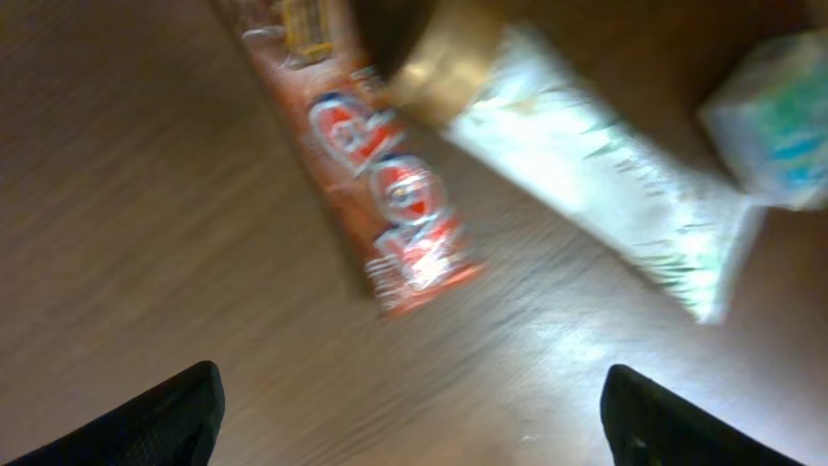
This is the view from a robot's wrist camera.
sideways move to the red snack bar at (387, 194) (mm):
left: 10
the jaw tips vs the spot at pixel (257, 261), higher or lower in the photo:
lower
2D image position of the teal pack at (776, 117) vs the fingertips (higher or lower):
higher
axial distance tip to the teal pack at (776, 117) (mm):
139
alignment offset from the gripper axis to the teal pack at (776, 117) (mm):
right: 179, up: 37
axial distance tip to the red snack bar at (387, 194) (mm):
100
